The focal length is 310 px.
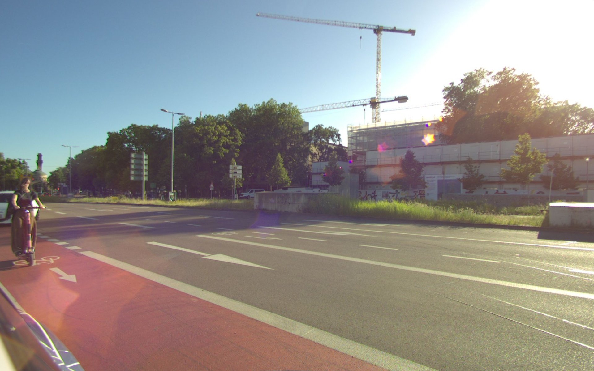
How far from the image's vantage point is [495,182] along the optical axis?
42173 mm

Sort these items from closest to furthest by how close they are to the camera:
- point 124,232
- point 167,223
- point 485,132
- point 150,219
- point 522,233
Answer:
point 522,233 → point 124,232 → point 167,223 → point 150,219 → point 485,132

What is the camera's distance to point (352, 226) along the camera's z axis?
11.6m

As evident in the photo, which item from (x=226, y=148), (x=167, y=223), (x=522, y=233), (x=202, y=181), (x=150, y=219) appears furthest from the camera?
(x=226, y=148)

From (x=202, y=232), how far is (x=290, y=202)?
710 centimetres

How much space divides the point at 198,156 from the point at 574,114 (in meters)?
70.2

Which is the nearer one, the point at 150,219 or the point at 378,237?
the point at 378,237

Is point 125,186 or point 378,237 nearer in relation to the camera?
point 378,237

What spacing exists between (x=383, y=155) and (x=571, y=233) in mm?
44469

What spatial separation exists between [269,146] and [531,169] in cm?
5482

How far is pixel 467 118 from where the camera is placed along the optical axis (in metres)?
54.7

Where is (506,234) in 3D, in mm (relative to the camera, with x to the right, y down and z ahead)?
(6375, 1444, 9204)

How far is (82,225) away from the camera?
44.4 feet

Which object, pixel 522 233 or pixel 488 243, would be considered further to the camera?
pixel 522 233

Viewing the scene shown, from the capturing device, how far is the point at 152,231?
441 inches

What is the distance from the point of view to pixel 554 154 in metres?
38.4

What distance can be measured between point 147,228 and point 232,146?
54.8 m

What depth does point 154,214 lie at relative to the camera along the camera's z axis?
62.1ft

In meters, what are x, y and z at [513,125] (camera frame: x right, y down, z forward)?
(38.45, -9.94, 53.59)

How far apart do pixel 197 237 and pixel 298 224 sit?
13.8ft

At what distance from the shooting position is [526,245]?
7317 mm

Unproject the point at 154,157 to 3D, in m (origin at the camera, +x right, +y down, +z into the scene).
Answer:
(-33.06, -6.35, 74.21)

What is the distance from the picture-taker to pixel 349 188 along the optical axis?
44439 millimetres
